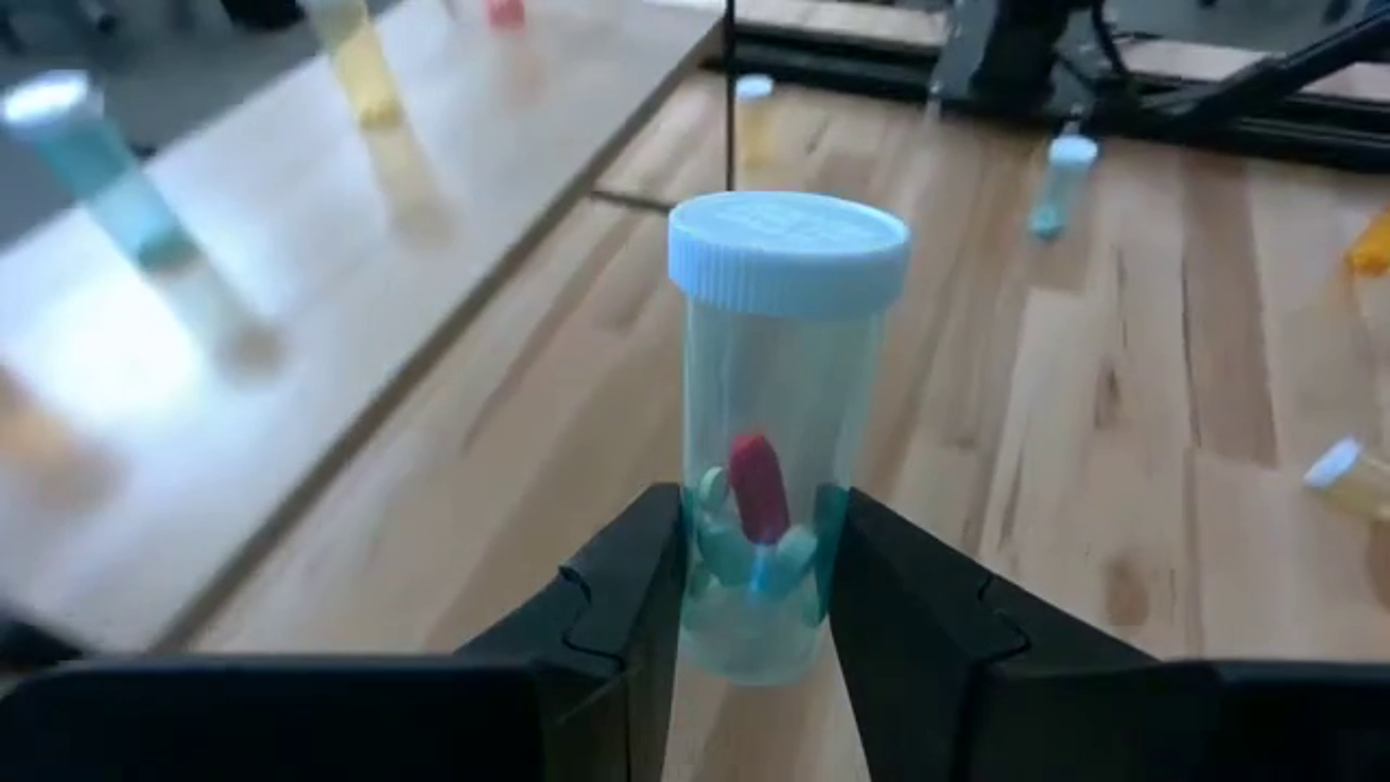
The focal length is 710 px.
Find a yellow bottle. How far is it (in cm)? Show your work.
Pixel: (374, 85)
Edge pixels: (333, 68), (380, 45)
Apparent span = sqrt((380 - 333)**2 + (68 - 45)**2) = 52 px
Physical span ~ 2.4 cm
Distance from the camera = focal length * physical span / apparent span = 710 * 2.4 / 52 = 32.8 cm
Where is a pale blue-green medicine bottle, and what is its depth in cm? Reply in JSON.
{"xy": [789, 259], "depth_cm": 7.5}
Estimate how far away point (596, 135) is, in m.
0.317
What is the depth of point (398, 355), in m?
0.235
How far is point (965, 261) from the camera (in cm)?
46.8
